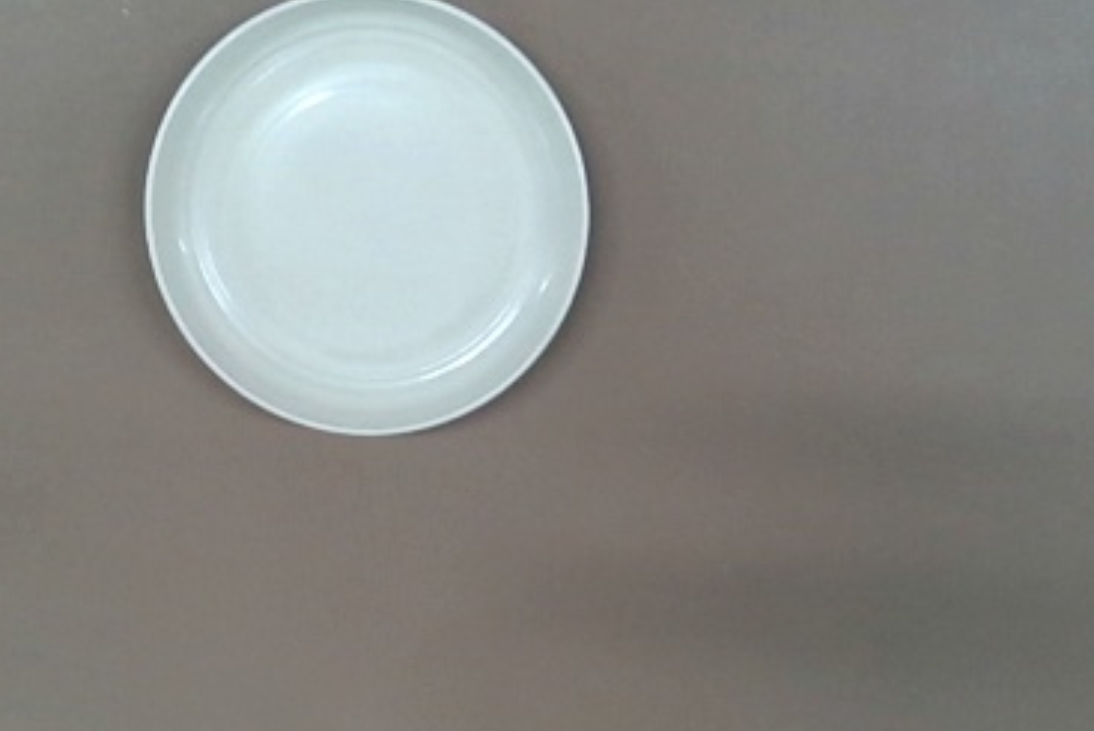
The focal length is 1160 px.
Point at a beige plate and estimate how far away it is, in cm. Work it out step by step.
Position in the image: (371, 207)
Edge pixels: (144, 213), (588, 213)
Apparent size = 588 - 144 = 444 px
True size ≈ 19.9 cm
Depth = focal length × true size / apparent size = 1160 × 19.9 / 444 = 52.0 cm
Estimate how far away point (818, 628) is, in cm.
59.7
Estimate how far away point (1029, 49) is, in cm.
52.0
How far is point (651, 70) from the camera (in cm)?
52.2
